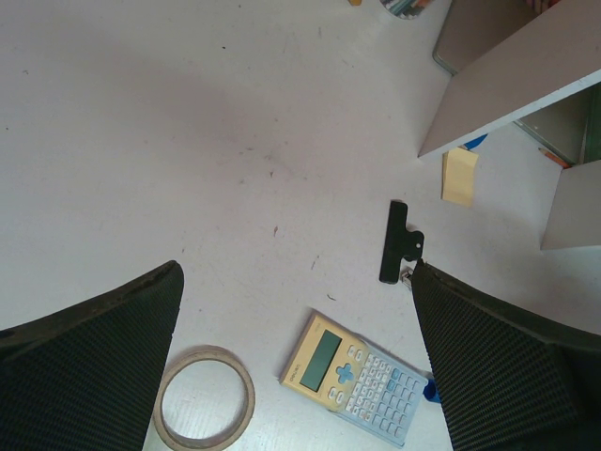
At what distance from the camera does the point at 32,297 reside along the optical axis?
311 millimetres

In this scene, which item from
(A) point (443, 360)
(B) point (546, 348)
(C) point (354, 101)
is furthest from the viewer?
(C) point (354, 101)

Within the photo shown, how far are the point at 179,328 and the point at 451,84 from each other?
0.470 m

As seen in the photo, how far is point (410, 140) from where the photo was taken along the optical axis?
0.483 meters

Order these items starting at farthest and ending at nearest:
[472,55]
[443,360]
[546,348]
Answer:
[472,55] > [443,360] > [546,348]

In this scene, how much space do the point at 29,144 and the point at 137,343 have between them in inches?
12.41

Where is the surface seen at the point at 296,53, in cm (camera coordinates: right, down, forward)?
(-0.5, -20.6, 44.0)

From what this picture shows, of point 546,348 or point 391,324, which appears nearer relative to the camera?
point 546,348

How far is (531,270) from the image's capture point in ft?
1.737

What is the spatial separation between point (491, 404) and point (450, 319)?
0.086ft

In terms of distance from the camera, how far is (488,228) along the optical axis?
511mm

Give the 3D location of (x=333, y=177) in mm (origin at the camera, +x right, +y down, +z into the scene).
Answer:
(39, -56, 434)

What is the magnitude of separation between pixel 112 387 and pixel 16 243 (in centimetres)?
29.4

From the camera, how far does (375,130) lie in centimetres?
46.5

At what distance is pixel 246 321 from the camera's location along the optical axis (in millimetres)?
373

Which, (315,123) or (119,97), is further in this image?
(315,123)

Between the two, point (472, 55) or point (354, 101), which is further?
point (472, 55)

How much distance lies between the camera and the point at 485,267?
498 mm

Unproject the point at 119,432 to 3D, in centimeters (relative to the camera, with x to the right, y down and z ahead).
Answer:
(-4.9, 5.7, 9.9)

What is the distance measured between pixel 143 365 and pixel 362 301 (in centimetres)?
34.0

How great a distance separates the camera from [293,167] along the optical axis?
1.367ft

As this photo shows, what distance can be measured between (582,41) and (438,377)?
0.351m

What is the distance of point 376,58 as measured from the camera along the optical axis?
0.482 meters
